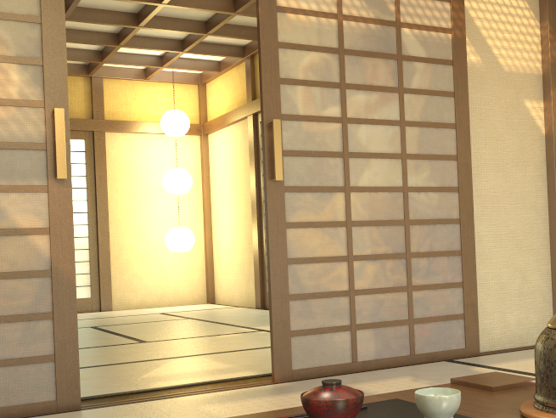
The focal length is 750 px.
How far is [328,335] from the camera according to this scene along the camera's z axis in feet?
12.5

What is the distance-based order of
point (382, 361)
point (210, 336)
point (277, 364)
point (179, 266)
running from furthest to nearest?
1. point (179, 266)
2. point (210, 336)
3. point (382, 361)
4. point (277, 364)

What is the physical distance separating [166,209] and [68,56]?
226 centimetres

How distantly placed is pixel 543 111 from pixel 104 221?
6.02m

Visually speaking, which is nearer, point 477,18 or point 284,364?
point 284,364

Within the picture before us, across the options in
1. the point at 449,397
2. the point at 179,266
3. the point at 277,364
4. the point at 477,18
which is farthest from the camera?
the point at 179,266

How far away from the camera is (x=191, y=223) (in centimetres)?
992

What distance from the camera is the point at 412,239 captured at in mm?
4103

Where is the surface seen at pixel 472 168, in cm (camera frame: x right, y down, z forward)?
(115, -24, 446)

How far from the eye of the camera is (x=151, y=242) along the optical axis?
9.65 m

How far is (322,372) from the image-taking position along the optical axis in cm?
378

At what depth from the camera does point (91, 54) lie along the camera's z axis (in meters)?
8.74

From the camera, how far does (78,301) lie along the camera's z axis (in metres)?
9.17

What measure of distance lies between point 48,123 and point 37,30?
0.40m

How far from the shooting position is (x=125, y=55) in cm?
893

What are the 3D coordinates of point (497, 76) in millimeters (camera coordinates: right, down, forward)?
(1340, -808, 4600)

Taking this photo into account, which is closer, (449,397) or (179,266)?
(449,397)

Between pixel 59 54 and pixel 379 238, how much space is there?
6.00ft

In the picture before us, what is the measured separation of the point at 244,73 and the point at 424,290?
5415 mm

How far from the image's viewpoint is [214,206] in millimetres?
9871

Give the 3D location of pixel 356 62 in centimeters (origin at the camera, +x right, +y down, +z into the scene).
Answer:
(42, -77, 402)

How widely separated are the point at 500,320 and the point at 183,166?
20.2ft

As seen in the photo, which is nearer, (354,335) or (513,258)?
(354,335)
